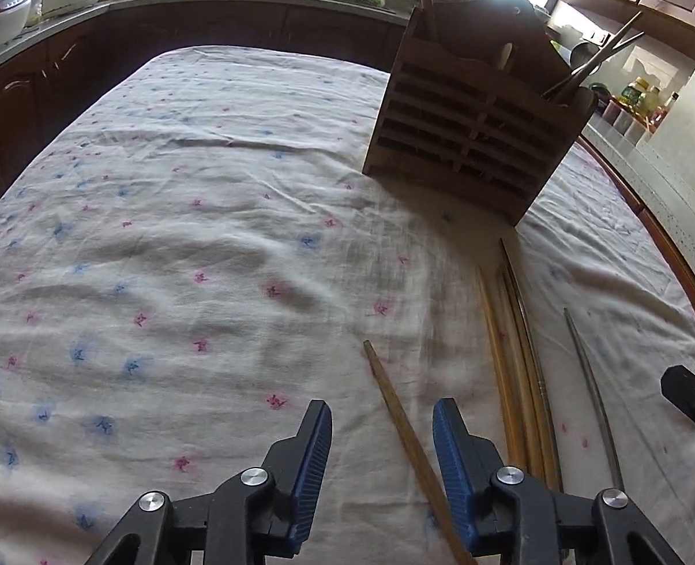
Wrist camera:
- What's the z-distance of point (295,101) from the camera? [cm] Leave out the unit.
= 34.2
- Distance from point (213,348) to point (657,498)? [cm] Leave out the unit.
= 28.8
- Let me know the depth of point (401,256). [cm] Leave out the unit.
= 21.7
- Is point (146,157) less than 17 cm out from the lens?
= no
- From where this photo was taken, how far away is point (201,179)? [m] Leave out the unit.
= 0.224
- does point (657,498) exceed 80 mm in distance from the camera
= yes
